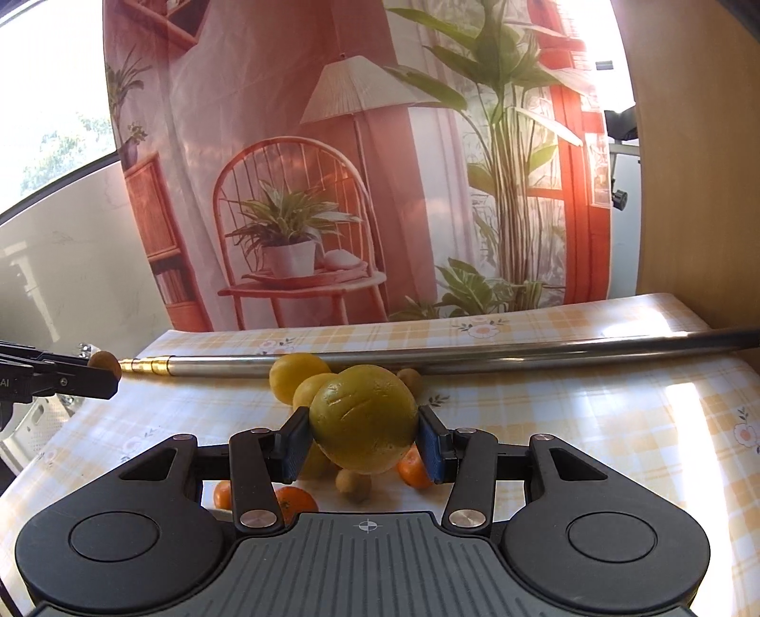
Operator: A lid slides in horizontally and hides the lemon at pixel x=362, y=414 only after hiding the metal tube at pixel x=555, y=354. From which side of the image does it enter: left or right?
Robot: right
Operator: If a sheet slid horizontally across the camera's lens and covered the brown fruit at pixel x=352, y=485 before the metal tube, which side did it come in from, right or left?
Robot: left
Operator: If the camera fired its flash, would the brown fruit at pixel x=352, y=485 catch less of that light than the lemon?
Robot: yes
